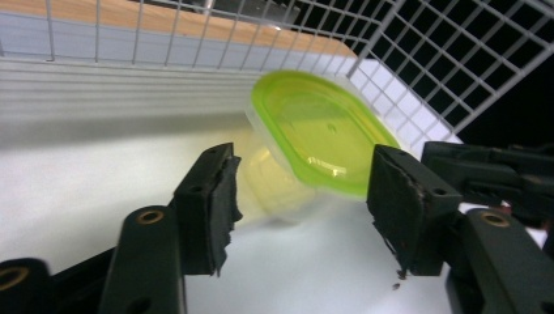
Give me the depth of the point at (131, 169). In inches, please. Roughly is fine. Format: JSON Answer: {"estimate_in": 7}
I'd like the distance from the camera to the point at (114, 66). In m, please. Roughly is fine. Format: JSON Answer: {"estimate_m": 0.21}
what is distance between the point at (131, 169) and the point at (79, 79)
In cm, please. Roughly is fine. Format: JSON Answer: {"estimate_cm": 8}
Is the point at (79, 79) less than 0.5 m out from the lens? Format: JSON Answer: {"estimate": true}
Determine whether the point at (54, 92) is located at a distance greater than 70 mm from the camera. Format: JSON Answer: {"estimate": true}
